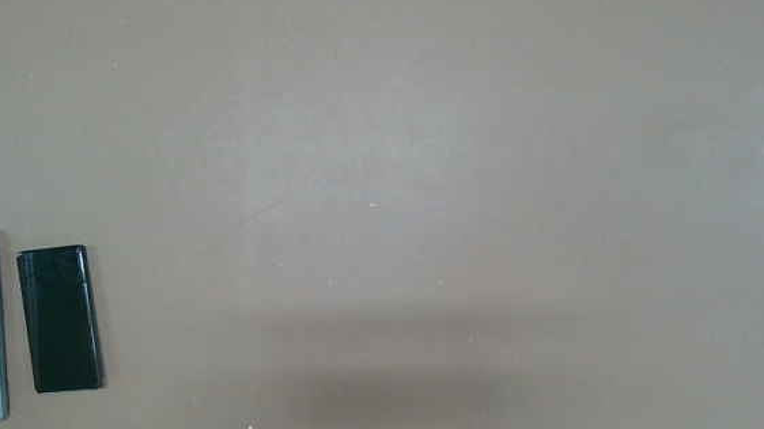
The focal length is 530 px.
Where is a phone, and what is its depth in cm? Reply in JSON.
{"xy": [55, 273], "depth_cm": 56.1}
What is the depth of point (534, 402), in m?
0.57
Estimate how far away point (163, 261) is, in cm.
56.3
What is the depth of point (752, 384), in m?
0.57
